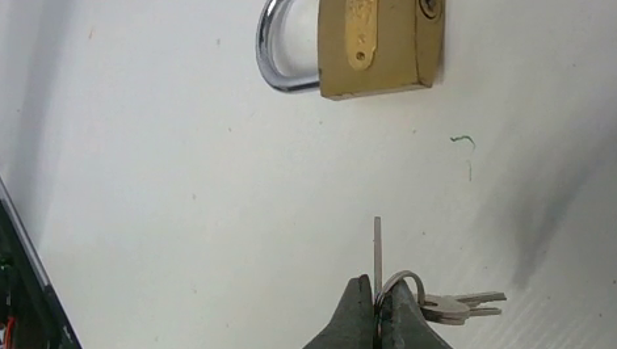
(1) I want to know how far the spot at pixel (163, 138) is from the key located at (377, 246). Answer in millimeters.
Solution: approximately 185mm
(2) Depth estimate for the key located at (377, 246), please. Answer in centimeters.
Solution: approximately 22.5cm
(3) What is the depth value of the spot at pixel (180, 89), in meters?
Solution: approximately 0.349m
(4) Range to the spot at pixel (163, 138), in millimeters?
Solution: approximately 361mm
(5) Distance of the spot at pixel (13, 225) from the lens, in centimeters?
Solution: approximately 56.0cm
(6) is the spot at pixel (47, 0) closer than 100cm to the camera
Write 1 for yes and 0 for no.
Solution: 1
